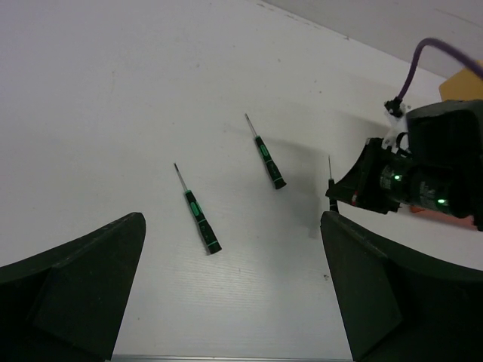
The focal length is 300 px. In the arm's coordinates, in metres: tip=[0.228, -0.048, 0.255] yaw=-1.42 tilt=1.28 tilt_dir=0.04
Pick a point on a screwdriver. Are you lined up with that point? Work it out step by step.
Screwdriver: at (210, 240)
Going straight down, the gripper lands at: (170, 268)
Error right in the picture ≈ 0.049 m
Error up in the picture ≈ 0.036 m
Picture right, in the arm's axes = (cos(yaw), sin(yaw)) = (cos(-1.42), sin(-1.42)) = (0.150, -0.989)
Picture up, in the arm's axes = (-sin(yaw), cos(yaw)) = (0.989, 0.150)
Move = error right · picture right + error up · picture up = 0.049 · (0.150, -0.989) + 0.036 · (0.989, 0.150) = (0.043, -0.043) m
New position = tip + move = (0.228, -0.048) + (0.043, -0.043) = (0.271, -0.091) m
Distance to move = √(0.043² + (-0.043)²) = 0.061 m
Lined up (within 0.02 m)? 0.061 ≥ 0.02, so no
